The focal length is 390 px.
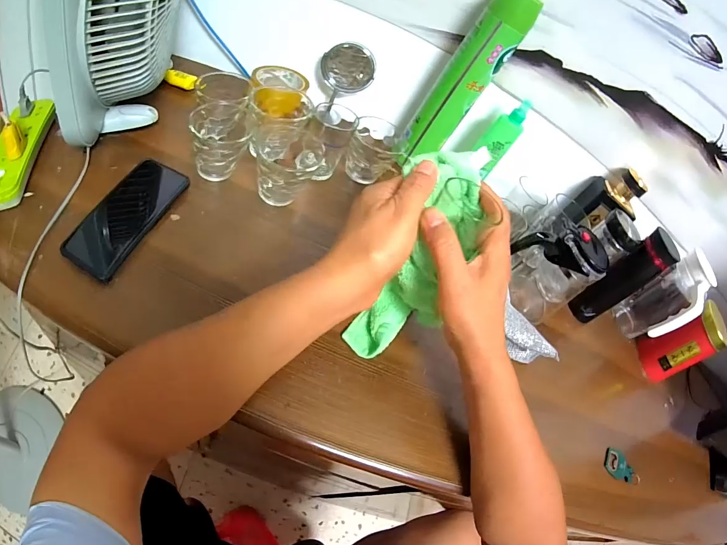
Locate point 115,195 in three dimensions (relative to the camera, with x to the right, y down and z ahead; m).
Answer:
(-0.366, -0.121, 0.475)

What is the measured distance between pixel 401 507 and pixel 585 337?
0.853 m

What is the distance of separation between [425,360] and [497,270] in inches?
5.81

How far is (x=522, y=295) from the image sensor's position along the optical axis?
0.601 metres

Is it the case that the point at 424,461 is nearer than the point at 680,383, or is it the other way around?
the point at 424,461

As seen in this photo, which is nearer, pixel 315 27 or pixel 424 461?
pixel 424 461

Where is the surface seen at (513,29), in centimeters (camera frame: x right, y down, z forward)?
(18.5, -31.5, 39.0)

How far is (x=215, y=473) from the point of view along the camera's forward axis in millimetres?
919

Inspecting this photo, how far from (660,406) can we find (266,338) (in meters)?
0.778

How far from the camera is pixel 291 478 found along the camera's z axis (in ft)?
3.010

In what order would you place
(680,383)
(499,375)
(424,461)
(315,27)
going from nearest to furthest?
(499,375)
(424,461)
(680,383)
(315,27)

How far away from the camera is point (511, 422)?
30.6cm

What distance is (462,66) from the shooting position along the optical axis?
17.54 inches

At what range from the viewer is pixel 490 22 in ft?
1.282

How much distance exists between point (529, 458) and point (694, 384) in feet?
2.609

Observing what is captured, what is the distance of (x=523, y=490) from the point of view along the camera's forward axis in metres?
0.292

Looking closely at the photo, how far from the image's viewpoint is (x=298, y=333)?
0.948 ft

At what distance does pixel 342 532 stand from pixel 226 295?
0.962m

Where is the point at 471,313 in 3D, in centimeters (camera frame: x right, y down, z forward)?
(9.0, 3.4, 30.9)

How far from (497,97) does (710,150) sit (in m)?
0.386

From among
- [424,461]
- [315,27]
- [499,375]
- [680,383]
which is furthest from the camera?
[315,27]

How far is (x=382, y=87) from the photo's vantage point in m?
1.377
